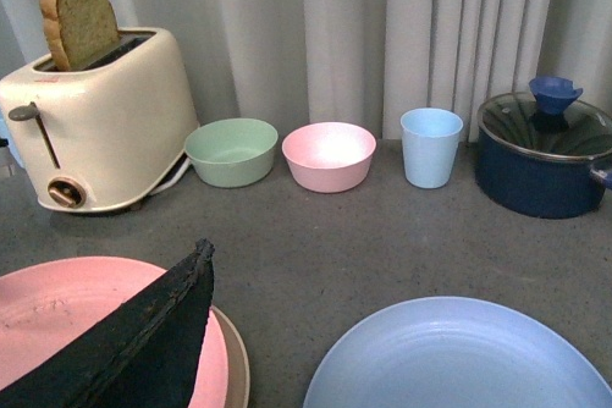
* **left or right from the gripper to the pink plate @ [67, 326]:** Left.
* **the cream-beige plate @ [235, 382] in-plane TCP correction:** 11 cm left, then 25 cm down.
* **the pink plate @ [67, 326] vertical offset from gripper line, tool frame:** 25 cm down.
